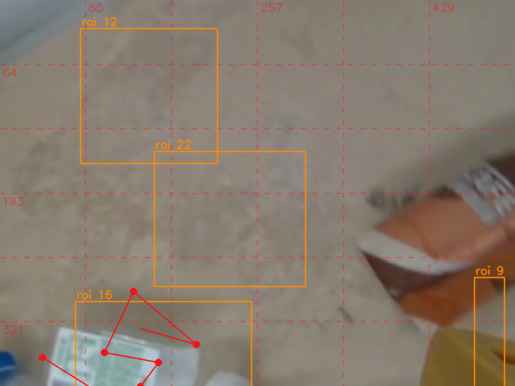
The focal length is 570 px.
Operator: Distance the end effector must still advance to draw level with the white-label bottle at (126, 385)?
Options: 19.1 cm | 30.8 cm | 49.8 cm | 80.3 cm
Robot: 19.1 cm
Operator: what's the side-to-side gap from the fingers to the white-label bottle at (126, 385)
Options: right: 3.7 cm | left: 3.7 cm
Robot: left: 3.7 cm
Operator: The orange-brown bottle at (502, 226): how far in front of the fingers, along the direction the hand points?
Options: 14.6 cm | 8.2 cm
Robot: 14.6 cm
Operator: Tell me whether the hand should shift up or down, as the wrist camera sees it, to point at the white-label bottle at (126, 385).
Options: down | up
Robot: down
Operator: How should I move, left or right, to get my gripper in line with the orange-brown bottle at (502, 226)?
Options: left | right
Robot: right
